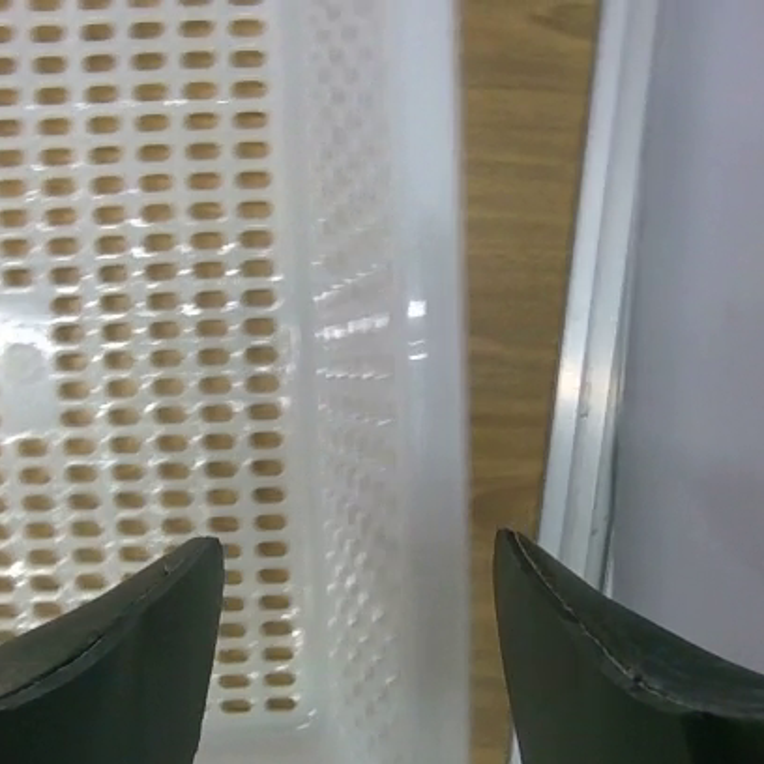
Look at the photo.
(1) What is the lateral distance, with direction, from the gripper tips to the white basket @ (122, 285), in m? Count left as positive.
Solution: 0.083
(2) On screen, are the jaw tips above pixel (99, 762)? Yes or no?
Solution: Yes.
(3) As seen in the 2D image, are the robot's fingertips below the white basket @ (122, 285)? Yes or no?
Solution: Yes.
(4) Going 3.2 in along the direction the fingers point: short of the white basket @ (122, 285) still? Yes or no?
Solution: Yes.
